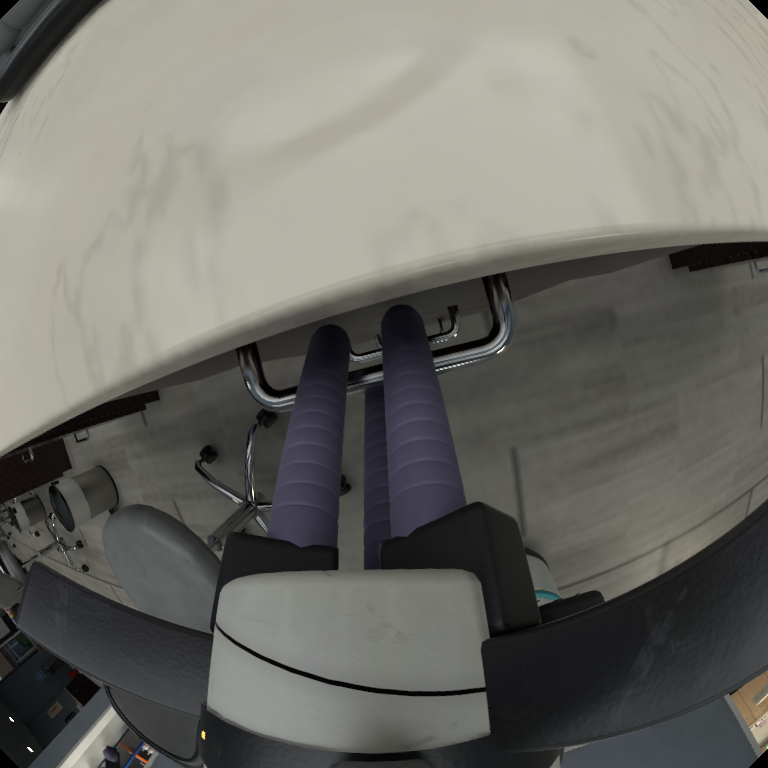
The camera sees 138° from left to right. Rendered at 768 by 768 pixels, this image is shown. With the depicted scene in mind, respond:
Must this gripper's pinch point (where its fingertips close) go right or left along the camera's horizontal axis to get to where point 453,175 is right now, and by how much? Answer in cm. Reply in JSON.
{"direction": "right", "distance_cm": 1.7}

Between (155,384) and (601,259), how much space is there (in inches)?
10.90

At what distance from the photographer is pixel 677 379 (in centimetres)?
70.5

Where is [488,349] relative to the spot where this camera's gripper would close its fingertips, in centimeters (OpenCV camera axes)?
(4.5, 0.6, -2.3)

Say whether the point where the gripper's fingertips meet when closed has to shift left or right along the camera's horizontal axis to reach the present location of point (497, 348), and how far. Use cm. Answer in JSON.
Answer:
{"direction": "right", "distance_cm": 4.8}

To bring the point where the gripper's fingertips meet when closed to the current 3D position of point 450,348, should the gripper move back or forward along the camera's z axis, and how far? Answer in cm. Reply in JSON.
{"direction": "back", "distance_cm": 1.9}

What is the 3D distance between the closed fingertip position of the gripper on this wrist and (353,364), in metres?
0.695

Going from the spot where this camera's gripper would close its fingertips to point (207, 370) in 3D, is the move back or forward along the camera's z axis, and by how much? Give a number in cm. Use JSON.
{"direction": "forward", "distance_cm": 6.8}

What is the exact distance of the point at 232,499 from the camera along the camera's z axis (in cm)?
80.1

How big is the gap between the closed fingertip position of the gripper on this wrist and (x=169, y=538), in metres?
0.492

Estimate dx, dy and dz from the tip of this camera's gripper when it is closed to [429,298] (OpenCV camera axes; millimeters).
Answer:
(29, -25, 21)

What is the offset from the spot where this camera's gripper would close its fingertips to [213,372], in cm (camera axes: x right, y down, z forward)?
(-13.8, 0.9, 10.3)

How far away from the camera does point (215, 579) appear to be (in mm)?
394

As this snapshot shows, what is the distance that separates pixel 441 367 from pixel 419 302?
61 mm

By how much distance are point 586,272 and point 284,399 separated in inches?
8.15

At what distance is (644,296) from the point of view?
0.691m

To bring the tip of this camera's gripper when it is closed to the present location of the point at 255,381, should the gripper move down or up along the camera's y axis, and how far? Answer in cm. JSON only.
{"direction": "down", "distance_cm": 1.8}

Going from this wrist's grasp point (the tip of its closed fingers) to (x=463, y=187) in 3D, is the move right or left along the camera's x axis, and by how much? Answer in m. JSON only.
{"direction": "right", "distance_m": 0.019}

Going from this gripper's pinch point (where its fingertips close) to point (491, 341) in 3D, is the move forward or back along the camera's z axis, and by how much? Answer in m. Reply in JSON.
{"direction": "back", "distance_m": 0.023}

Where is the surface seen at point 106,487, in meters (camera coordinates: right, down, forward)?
(-1.251, 0.467, 1.001)
